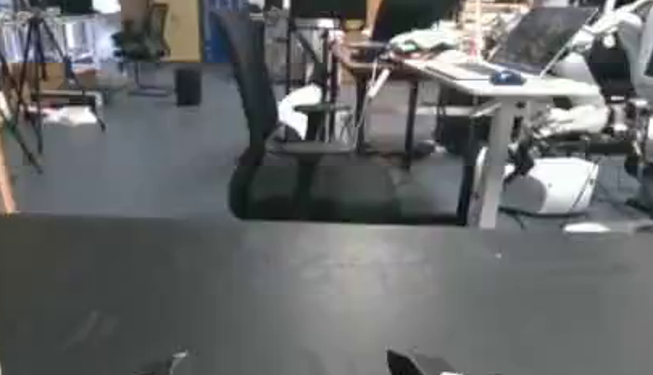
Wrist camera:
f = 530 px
Point [68, 258] and point [586, 171]: how much farther off is the second one? A rough figure will do. Write numbers in words.
=> two thousand one hundred forty-five millimetres
Point [516, 258] is how far from the camera? A rough figure will do. Write numbers in words.
=> five hundred forty-three millimetres
Point [84, 335] is how far from the camera? A rough figure will do. Write numbers in words.
=> three hundred seventy-eight millimetres
Checking: how far is point [12, 250] from my camera right now? A rough figure will do. Write numbers in words.
=> five hundred one millimetres
I'm checking: point [281, 229] further than 400 millimetres from the camera? Write 1 for yes and 0 for no.
=> 1
Can you tell how far point [389, 251] is from the camera? A rough figure will do. Write numbers in words.
=> five hundred forty-six millimetres
How far is point [68, 258] to point [12, 250]? A rough figure will do. Write numbers in words.
=> sixty-six millimetres
